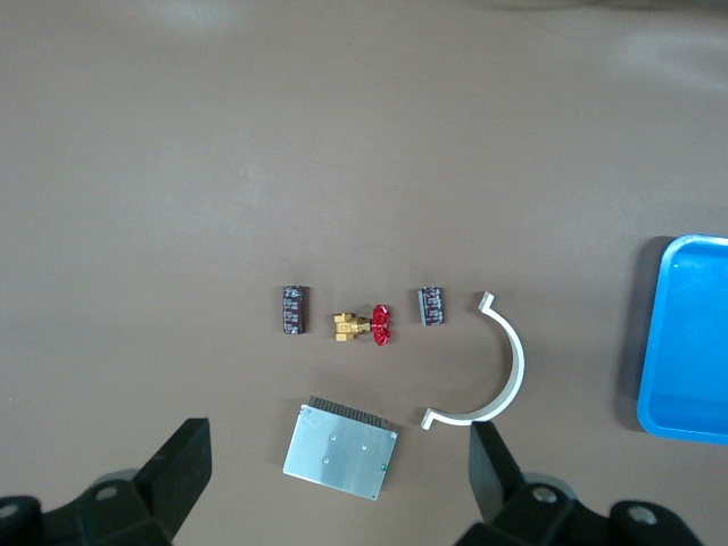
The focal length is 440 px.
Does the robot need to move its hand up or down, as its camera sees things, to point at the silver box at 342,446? down
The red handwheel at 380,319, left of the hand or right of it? right
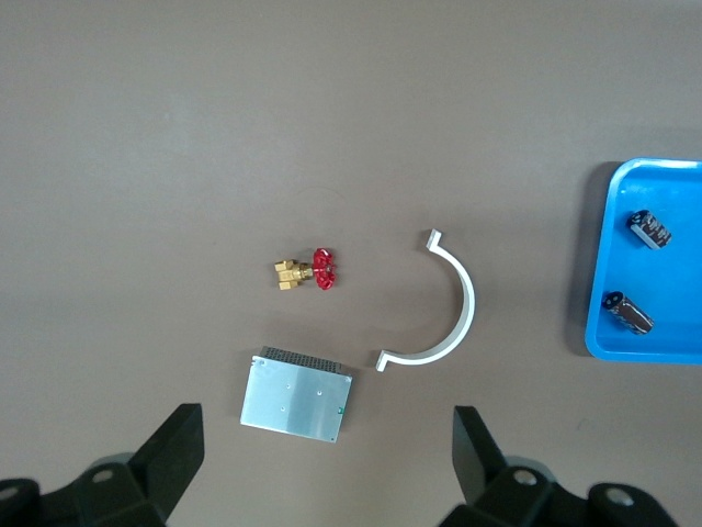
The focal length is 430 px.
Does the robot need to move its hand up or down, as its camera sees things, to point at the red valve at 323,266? up
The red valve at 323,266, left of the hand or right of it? left
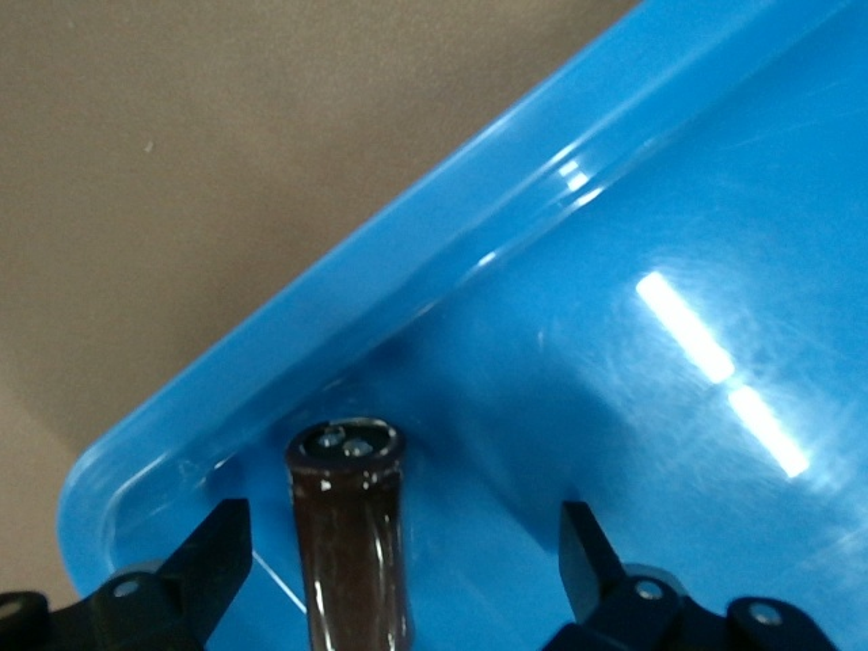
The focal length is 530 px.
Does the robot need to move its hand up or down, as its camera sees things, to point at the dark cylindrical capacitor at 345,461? up
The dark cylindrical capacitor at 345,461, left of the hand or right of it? left
